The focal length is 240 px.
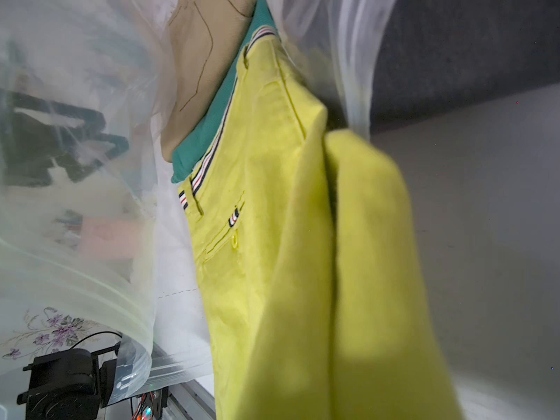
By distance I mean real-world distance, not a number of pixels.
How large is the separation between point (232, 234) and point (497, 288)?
170mm

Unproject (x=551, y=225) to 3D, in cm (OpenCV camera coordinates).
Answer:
(12.1, 0.6, 9.5)

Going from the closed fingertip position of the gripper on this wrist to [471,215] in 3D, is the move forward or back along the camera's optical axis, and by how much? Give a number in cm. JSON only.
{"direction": "forward", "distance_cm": 2.2}

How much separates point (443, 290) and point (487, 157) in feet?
0.229

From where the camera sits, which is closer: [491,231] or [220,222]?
[491,231]

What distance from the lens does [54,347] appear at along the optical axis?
0.614 m

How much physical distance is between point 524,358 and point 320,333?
106 mm

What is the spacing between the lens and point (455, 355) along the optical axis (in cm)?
11.7

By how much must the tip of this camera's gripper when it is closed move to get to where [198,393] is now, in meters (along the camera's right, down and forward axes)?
(-0.110, 0.164, 0.211)

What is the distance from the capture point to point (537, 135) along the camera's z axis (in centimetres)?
10.0

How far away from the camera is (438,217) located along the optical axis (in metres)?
0.129

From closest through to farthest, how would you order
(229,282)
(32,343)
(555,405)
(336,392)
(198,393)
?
(336,392), (555,405), (229,282), (198,393), (32,343)

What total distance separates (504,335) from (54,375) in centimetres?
51.5

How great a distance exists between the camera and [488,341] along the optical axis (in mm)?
108

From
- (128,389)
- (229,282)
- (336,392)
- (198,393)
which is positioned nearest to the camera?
(336,392)

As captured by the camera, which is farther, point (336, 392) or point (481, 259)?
point (481, 259)

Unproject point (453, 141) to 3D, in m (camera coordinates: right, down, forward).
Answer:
(0.099, -0.036, 0.126)

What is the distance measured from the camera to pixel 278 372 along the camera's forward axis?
6.7cm

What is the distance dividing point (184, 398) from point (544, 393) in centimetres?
37.3

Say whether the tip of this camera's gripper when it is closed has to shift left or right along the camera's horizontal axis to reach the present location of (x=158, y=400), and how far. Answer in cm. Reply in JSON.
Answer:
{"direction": "left", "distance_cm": 18.9}

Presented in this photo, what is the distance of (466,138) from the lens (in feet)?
0.398

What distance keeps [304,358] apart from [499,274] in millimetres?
108

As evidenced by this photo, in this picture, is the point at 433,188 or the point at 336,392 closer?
the point at 336,392

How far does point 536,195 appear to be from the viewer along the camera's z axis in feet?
0.326

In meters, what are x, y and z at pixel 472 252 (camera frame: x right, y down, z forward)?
(0.101, 0.021, 0.116)

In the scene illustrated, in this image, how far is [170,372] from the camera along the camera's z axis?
1.208ft

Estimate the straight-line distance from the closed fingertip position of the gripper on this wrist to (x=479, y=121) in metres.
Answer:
0.138
